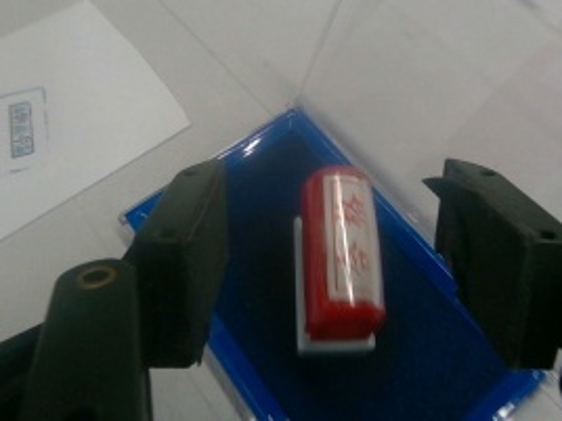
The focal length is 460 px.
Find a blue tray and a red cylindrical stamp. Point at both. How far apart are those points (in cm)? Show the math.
Blue tray: at (433, 373), depth ~ 14.7 cm
Red cylindrical stamp: at (340, 244), depth ~ 13.7 cm
Gap in the image plane ~ 5.4 cm
Depth gap = 14.7 - 13.7 = 1.0 cm
Total distance = sqrt(gap in the image plane**2 + depth gap**2) = sqrt(5.4**2 + 1.0**2) = 5.5 cm
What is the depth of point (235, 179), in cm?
17.9
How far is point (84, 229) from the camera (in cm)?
18.4
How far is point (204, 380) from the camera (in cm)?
16.0
